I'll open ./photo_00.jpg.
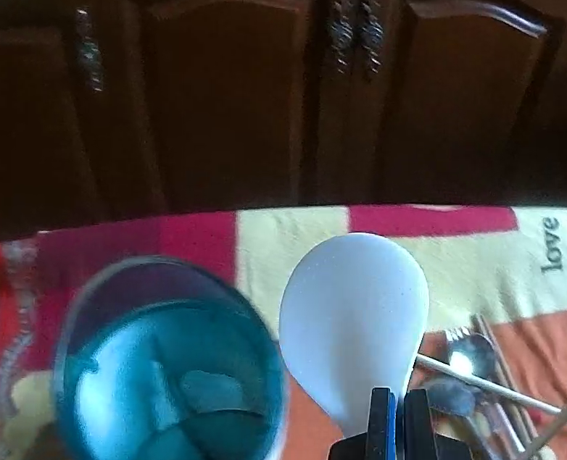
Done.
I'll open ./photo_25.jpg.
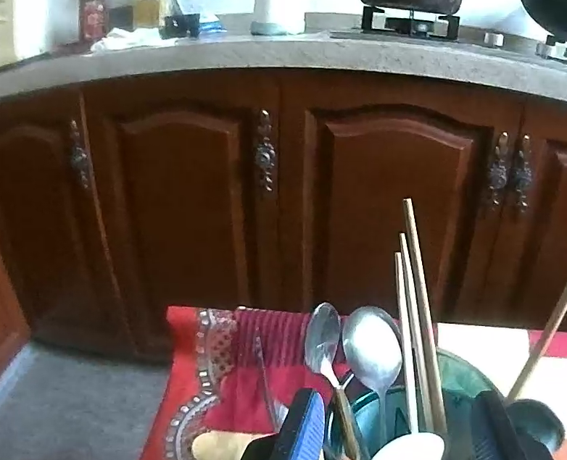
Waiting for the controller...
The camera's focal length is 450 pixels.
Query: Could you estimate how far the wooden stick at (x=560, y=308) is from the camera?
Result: 20.7 centimetres
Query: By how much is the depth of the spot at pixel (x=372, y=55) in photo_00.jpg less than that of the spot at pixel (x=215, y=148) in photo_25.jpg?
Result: 13.3 centimetres
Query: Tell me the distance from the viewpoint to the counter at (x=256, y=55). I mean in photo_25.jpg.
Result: 68.9 centimetres
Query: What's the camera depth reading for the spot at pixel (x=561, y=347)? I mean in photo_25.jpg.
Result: 37.5 centimetres
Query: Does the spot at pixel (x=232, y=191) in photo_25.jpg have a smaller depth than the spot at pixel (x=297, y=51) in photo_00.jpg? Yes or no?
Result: no
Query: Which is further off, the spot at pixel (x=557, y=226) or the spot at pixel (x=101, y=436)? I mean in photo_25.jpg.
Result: the spot at pixel (x=101, y=436)
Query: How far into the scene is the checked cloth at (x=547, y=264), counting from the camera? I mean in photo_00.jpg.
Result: 36.5 centimetres
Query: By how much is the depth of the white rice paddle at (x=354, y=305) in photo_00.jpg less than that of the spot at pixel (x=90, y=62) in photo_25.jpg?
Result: 61.5 centimetres
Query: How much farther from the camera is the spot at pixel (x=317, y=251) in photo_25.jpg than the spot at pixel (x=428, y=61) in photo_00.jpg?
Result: 18.4 centimetres
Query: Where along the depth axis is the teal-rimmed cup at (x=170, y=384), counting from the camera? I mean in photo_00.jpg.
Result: 24.1 centimetres
